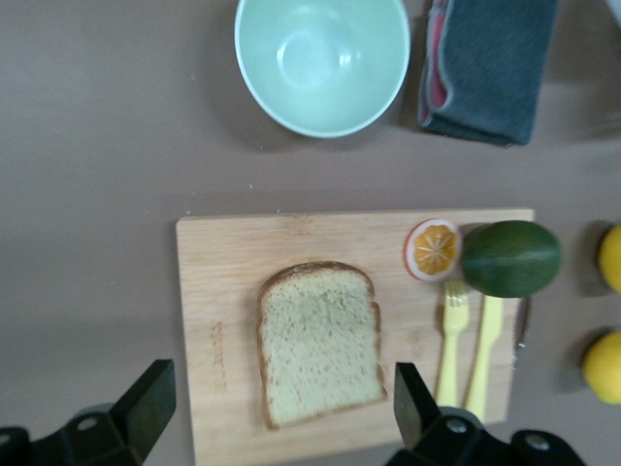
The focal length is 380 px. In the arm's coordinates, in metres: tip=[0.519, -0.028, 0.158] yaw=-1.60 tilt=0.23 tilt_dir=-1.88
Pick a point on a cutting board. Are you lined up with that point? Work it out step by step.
Cutting board: at (229, 254)
Going straight down, the gripper lands at: (257, 273)
Offset right in the picture ≈ -0.023 m
Offset up in the picture ≈ 0.018 m
Picture right, in the arm's axes = (cos(yaw), sin(yaw)) = (cos(-1.60), sin(-1.60)) = (-0.029, -1.000)
Picture up, in the arm's axes = (-sin(yaw), cos(yaw)) = (1.000, -0.029)
Move = offset right · picture right + offset up · picture up = -0.023 · (-0.029, -1.000) + 0.018 · (1.000, -0.029) = (0.019, 0.022) m
New position = tip + move = (0.519, -0.028) + (0.019, 0.022) = (0.538, -0.006) m
Length of the move = √(0.019² + 0.022²) = 0.029 m
Lined up (within 0.02 m)? 0.029 ≥ 0.02, so no
